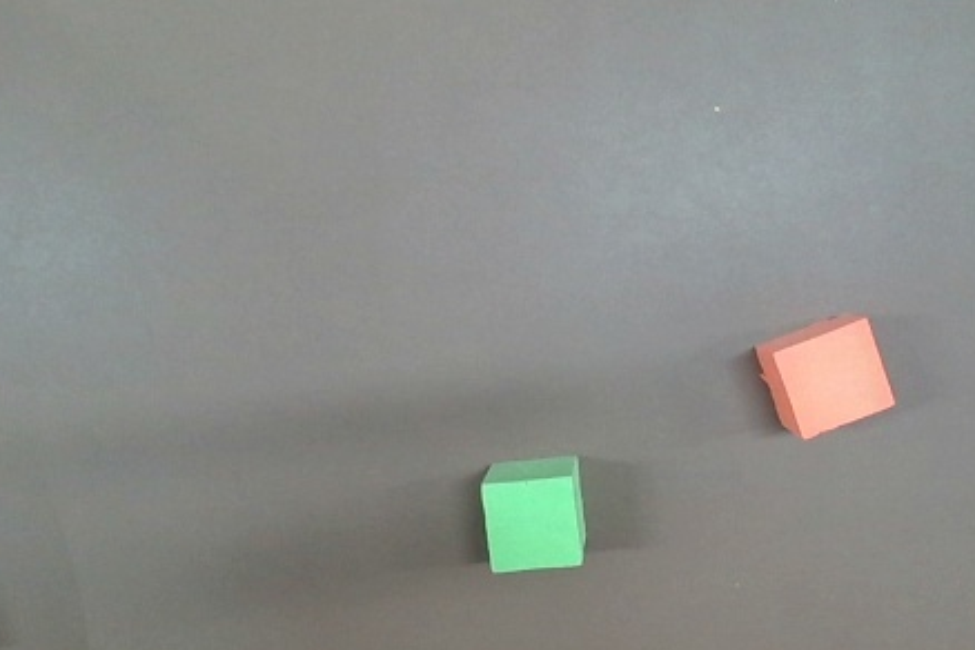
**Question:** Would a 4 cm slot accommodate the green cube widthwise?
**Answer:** no

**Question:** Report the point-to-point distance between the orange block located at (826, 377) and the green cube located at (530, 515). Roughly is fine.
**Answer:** 20 cm

